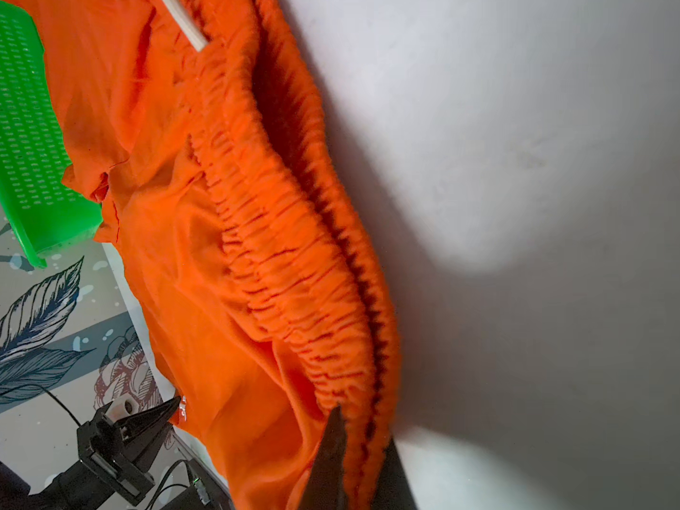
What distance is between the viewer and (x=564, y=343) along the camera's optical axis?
0.194ft

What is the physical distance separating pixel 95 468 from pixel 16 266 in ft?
1.699

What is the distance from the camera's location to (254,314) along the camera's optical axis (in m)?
0.108

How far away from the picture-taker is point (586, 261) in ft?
0.169

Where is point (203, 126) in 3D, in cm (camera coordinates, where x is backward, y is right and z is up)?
(-9.8, -4.1, 3.7)

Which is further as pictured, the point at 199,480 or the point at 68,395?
the point at 68,395

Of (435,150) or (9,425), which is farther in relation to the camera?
(9,425)

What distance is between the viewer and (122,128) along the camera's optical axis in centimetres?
19.5

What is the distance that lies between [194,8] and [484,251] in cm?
10.1

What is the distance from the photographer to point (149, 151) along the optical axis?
6.96 inches

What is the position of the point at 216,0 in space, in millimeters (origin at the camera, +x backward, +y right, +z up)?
(-86, -34, 65)

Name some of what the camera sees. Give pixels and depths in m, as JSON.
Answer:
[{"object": "elastic waistband", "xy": [297, 234], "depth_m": 0.085}]

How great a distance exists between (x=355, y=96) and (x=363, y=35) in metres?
0.012

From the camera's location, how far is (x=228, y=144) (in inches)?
3.60

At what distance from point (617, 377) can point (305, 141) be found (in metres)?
0.078

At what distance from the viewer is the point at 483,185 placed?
6.0 centimetres

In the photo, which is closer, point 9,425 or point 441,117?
point 441,117

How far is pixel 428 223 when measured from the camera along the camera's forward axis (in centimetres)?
7.2
